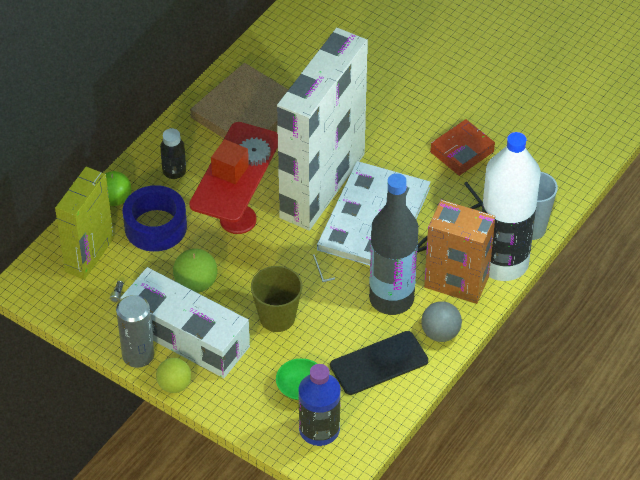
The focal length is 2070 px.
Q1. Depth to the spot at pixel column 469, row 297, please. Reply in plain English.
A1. From where the picture was taken, the spot at pixel column 469, row 297 is about 346 cm away.

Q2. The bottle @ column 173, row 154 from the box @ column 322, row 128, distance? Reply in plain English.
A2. The distance from the bottle @ column 173, row 154 to the box @ column 322, row 128 is 31 cm.

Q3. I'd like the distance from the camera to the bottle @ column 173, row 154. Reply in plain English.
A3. Relative to the camera, the bottle @ column 173, row 154 sits at a depth of 359 cm.

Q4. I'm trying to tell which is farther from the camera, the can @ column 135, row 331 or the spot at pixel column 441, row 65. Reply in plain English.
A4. Between the can @ column 135, row 331 and the spot at pixel column 441, row 65, the object deeper in the scene is the spot at pixel column 441, row 65.

